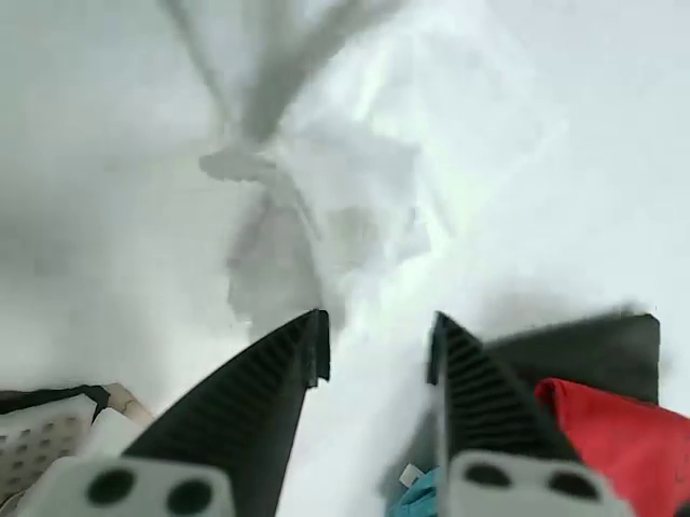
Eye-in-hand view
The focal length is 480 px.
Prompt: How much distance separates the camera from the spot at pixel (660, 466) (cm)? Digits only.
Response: 24.8

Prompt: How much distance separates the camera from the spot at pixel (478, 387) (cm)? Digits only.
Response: 10.3

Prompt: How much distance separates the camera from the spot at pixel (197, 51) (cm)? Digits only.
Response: 22.8

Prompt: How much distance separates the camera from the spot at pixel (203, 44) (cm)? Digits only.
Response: 22.7

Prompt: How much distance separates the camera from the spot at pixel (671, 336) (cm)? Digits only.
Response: 31.3

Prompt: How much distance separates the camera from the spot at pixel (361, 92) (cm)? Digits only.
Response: 24.5

